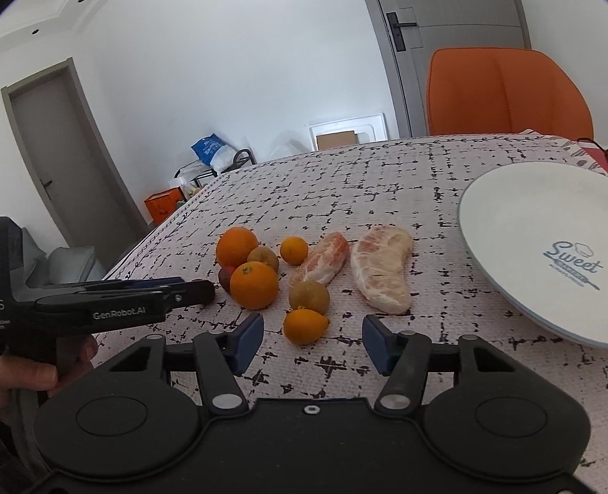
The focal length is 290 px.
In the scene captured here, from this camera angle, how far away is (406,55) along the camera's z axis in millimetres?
1209

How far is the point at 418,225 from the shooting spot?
24.0cm

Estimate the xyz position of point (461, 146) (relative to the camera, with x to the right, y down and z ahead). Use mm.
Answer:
(227, -146, 351)

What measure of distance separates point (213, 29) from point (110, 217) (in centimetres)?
187.8

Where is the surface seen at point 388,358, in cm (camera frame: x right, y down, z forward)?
(2.8, 3.7, 8.6)

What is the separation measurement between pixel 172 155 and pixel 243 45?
110.6 centimetres

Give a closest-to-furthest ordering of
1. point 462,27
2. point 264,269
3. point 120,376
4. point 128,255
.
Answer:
point 120,376, point 264,269, point 128,255, point 462,27

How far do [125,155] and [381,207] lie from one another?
2.768 metres

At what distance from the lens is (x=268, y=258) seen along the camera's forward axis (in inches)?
9.44

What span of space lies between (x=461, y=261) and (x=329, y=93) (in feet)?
5.273

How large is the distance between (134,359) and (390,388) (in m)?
0.076

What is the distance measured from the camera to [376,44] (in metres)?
1.232

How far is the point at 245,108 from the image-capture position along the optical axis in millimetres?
1727

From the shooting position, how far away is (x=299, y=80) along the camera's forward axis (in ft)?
4.946

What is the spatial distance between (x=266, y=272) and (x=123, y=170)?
277.3cm

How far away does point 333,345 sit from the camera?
17.1 centimetres

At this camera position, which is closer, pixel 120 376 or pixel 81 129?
pixel 120 376

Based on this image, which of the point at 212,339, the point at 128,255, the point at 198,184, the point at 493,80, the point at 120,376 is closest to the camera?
the point at 120,376

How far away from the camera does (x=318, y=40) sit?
51.69 inches

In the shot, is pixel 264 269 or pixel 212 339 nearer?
pixel 212 339

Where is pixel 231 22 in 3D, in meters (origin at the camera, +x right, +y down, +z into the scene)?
(-0.469, -1.410, 1.345)

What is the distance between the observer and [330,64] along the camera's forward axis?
1.392 m

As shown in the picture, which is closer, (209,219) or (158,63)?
(209,219)
